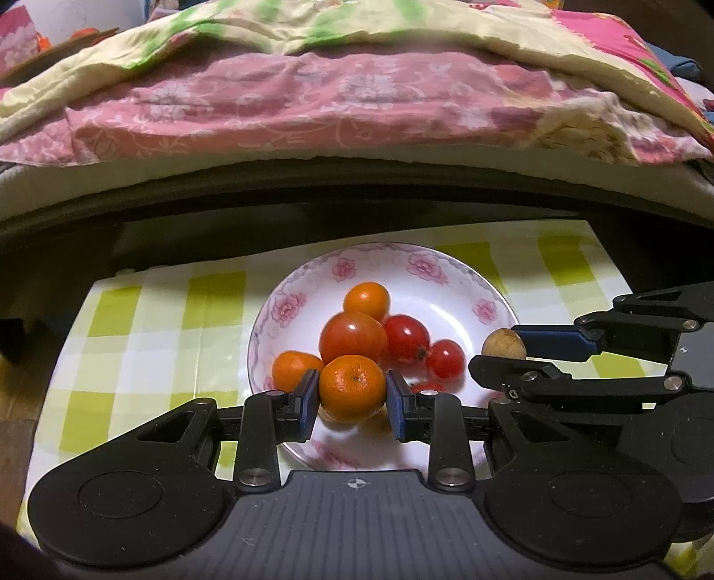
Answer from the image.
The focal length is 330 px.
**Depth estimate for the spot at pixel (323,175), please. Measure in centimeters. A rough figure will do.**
The z-distance from the camera to the spot at pixel (323,175) is 26 cm.

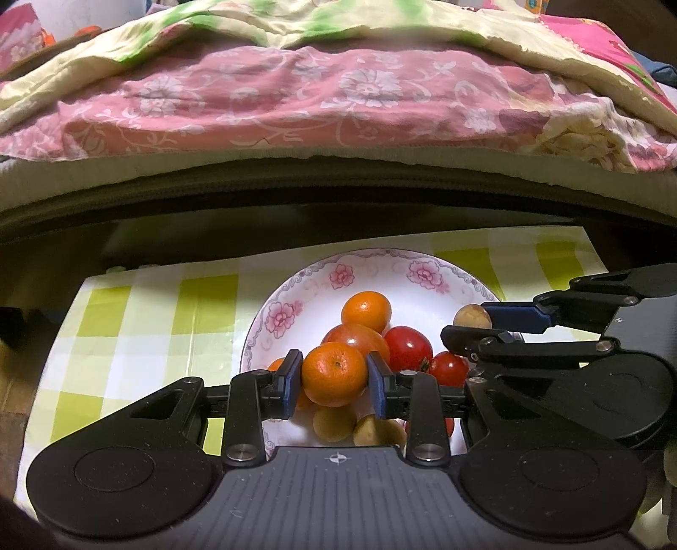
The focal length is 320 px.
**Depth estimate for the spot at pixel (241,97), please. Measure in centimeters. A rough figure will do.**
The z-distance from the camera to the spot at pixel (241,97) is 18 cm.

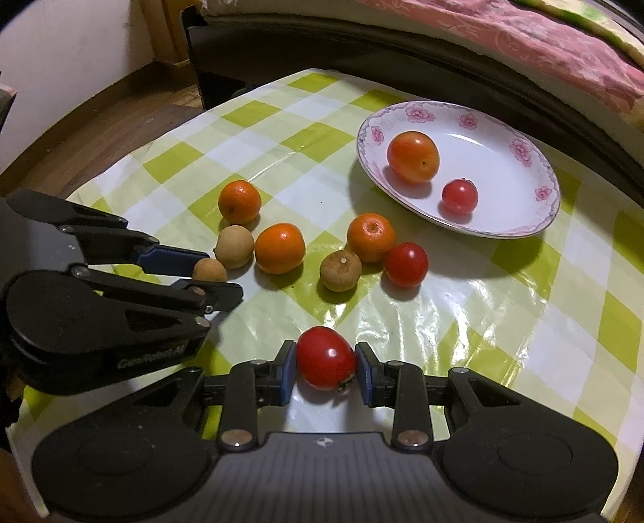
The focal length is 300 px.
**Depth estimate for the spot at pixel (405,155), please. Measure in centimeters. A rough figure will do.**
The z-distance from the camera to the spot at pixel (405,155) is 20 cm.

